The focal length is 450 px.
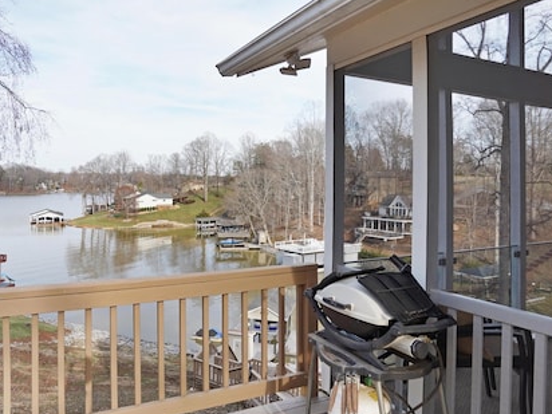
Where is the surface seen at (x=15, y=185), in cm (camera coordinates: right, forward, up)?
(-350, 573, 29)

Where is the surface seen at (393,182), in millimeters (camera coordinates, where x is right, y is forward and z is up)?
(645, 2620, 131)

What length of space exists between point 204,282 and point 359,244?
984 mm

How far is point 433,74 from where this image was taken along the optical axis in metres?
2.34

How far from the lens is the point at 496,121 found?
231cm

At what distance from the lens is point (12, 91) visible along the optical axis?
5.82 metres

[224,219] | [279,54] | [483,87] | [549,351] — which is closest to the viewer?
[549,351]

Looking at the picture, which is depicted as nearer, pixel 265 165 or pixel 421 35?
pixel 421 35

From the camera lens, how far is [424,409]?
236cm

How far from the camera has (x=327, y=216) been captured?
2.99 m

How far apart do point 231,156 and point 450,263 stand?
8236 millimetres

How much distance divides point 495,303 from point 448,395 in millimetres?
521

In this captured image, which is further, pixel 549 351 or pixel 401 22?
pixel 401 22

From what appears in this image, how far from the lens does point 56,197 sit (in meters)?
6.40

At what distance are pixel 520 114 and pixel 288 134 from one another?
8235mm

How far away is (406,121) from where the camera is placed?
2533 millimetres

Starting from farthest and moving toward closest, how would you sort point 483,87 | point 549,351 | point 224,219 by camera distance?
point 224,219
point 483,87
point 549,351

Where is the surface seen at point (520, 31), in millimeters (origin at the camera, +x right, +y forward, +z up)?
(1006, 2027, 727)

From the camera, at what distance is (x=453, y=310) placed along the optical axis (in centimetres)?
225

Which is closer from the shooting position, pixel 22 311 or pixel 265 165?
pixel 22 311

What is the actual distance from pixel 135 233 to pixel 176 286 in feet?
19.1

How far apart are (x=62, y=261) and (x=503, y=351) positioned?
624 centimetres

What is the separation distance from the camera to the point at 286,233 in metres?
6.51
